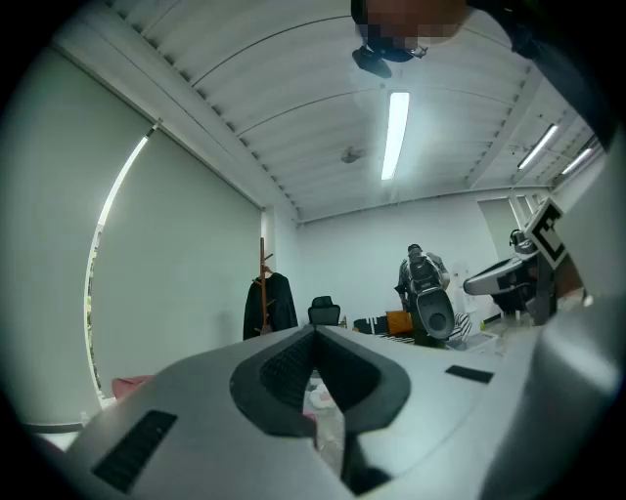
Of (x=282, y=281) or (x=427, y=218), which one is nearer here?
(x=282, y=281)

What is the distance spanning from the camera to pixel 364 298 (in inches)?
104.54

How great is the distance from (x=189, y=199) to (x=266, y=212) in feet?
4.341

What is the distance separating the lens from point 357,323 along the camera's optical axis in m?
2.522

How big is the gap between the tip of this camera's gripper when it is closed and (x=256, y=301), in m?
1.285

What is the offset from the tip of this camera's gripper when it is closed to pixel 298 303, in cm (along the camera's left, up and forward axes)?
(26.9, -88.8, 242.2)

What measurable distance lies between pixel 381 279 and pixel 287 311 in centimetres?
222.6

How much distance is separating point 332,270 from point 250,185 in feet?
6.945

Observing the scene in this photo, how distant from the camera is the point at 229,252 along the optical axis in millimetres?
1539

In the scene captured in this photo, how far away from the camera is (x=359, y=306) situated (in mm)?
2643

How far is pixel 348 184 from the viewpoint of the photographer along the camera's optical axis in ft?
8.256

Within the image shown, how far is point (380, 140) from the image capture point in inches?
64.50

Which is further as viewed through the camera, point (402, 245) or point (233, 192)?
point (402, 245)

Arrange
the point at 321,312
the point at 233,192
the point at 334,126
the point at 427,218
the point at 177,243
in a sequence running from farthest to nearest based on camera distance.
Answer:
the point at 427,218
the point at 321,312
the point at 233,192
the point at 334,126
the point at 177,243

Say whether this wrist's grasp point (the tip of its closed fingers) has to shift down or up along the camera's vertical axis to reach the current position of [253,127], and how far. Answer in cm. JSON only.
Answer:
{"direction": "up", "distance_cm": 150.4}

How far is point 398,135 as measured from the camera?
1.211 metres

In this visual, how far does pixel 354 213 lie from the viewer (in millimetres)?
3118

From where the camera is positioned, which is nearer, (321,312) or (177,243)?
(177,243)

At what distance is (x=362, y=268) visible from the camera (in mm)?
2803

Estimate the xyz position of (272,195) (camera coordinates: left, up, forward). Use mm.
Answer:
(678, 907, 2303)

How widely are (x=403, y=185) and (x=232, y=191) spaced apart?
3042 mm

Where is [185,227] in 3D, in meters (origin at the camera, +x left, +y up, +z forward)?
(1.136, 0.209, 1.059)

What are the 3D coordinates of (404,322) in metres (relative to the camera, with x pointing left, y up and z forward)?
(-1.508, -1.202, 2.079)

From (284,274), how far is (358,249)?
5.151 ft

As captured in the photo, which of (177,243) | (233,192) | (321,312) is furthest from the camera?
(321,312)

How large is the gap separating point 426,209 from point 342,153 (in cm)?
244.6

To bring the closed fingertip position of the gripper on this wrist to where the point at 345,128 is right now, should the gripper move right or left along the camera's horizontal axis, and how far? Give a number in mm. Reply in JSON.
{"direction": "right", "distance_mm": 389}
